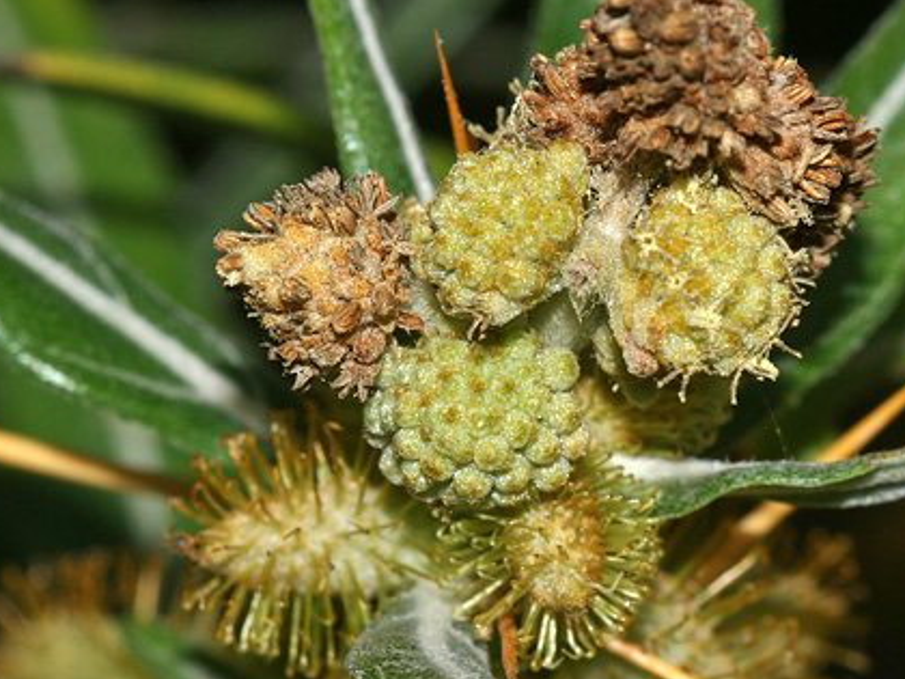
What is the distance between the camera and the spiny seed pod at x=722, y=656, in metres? 0.066 m.
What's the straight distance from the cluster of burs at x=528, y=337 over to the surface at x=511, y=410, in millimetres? 2 mm.
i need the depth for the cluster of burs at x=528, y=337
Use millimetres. 61 mm.
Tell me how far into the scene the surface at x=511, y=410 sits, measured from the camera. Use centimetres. 5.9 cm.
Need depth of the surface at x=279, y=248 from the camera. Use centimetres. 5.8 cm.
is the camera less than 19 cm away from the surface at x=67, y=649 Yes.
